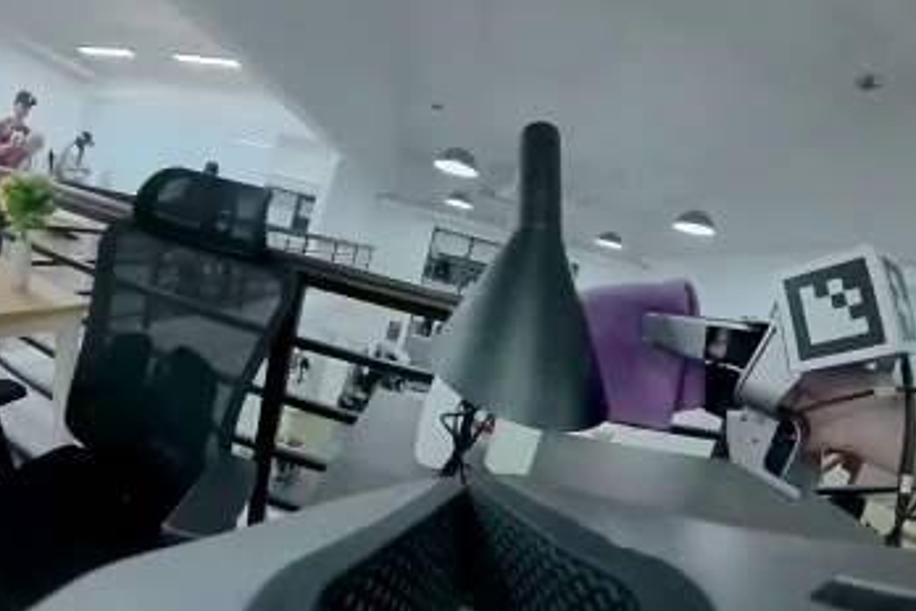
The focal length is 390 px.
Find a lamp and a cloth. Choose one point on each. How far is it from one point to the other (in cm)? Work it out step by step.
Lamp: at (527, 325), depth ~ 27.0 cm
Cloth: at (633, 356), depth ~ 32.1 cm
Difference in the image plane ~ 10.5 cm
Depth difference = 32.1 - 27.0 = 5.1 cm
Total distance = sqrt(difference in the image plane**2 + depth difference**2) = sqrt(10.5**2 + 5.1**2) = 11.7 cm
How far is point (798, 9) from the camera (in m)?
2.09
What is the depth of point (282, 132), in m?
5.57
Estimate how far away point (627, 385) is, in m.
0.32
